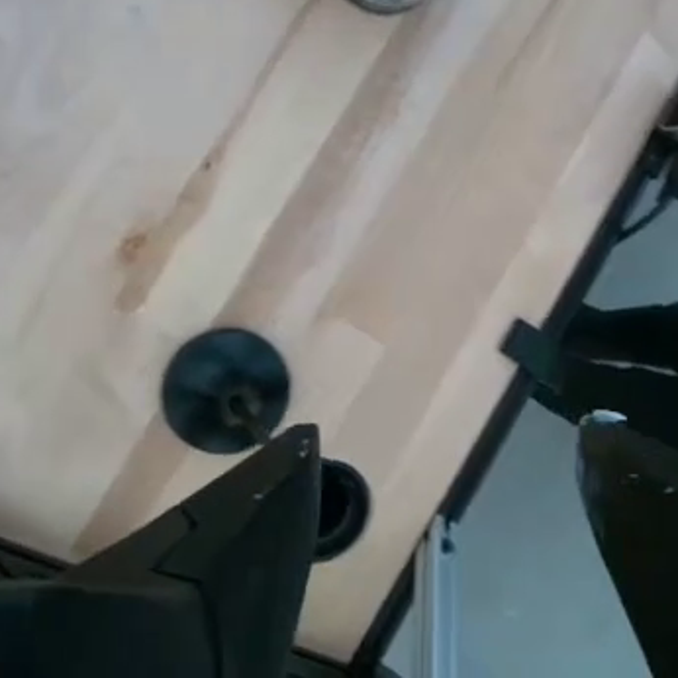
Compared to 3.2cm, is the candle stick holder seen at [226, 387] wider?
yes

